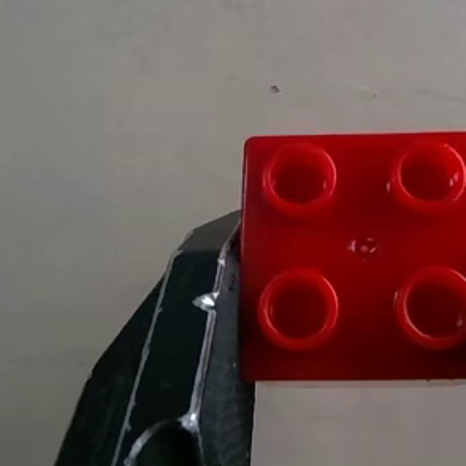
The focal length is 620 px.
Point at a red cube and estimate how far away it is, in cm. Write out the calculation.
Location: (365, 235)
Edge pixels: (366, 135), (370, 379)
Apparent span = sqrt((370 - 366)^2 + (379 - 135)^2) = 244 px
True span: about 3.1 cm
Distance from the camera = focal length * true span / apparent span = 620 * 3.1 / 244 = 7.9 cm
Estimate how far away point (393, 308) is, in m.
0.07
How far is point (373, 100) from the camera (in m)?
0.15
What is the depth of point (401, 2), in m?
0.17
